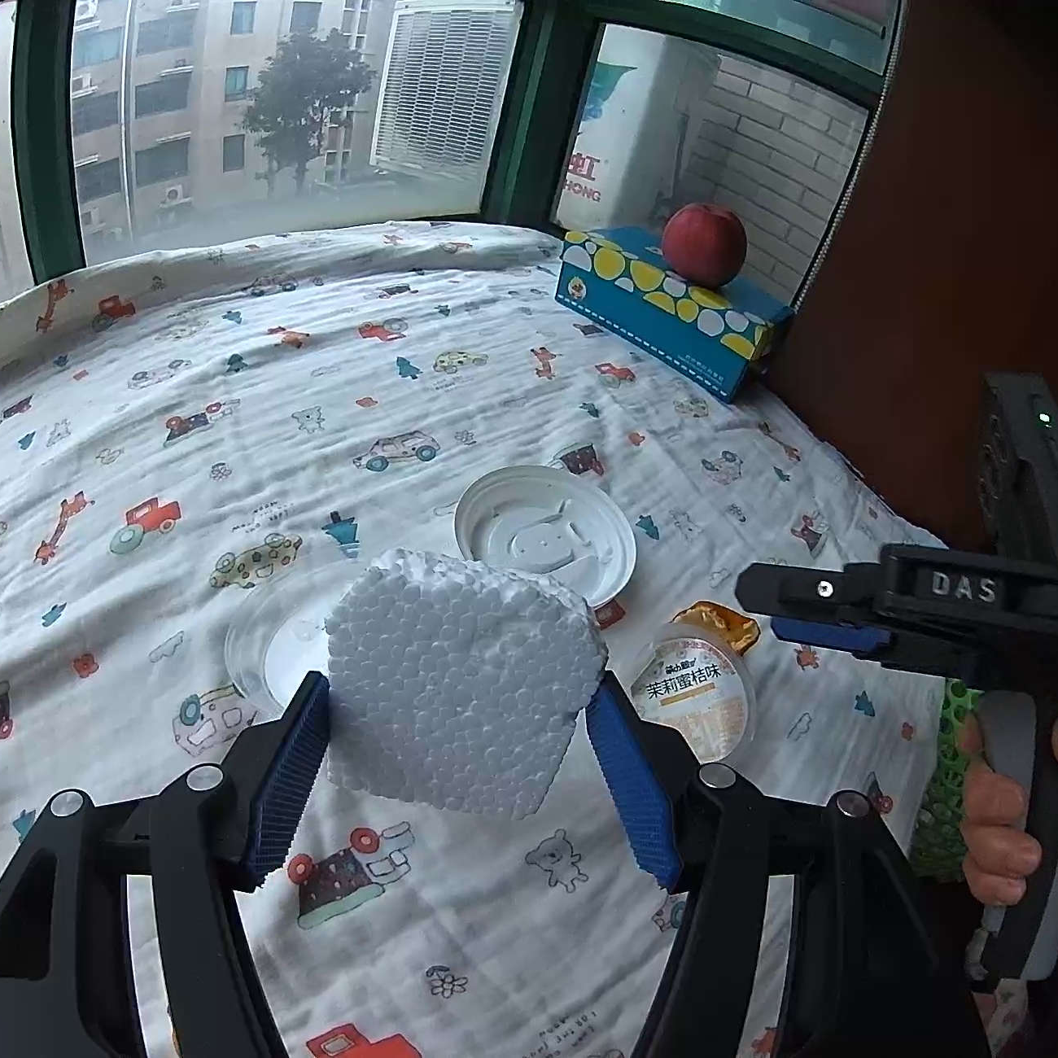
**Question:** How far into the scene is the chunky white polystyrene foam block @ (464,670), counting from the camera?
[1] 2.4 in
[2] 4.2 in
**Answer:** 2

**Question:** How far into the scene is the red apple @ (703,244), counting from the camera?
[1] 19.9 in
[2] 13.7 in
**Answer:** 2

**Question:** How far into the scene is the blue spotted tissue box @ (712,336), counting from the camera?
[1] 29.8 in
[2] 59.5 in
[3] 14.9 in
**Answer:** 3

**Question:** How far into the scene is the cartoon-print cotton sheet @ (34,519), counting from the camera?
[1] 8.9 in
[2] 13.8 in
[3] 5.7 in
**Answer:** 1

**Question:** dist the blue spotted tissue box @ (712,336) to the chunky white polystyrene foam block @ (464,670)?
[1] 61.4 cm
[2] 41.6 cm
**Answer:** 2

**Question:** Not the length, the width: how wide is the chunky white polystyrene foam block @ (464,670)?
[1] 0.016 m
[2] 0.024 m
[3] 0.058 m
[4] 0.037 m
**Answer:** 3

